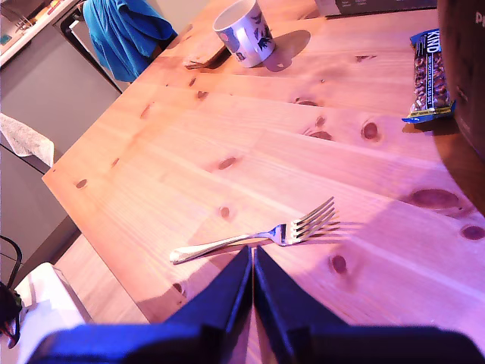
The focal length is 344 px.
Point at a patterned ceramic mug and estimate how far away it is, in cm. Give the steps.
Position in the image: (244, 31)
Edge pixels: (227, 47), (265, 21)
Span in pixels = √((265 - 227)² + (47 - 21)²) = 46 px
Actual span ≈ 7.5 cm
Distance = focal length × actual span / span in pixels = 344 × 7.5 / 46 = 56.1 cm
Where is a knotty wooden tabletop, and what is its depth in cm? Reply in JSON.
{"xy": [190, 129], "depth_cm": 58.8}
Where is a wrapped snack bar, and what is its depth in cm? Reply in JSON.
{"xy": [431, 76], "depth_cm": 36.0}
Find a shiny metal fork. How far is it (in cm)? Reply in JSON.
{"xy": [257, 236], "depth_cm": 36.7}
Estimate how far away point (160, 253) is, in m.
0.43
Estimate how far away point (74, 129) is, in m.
1.92
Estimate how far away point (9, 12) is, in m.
1.62
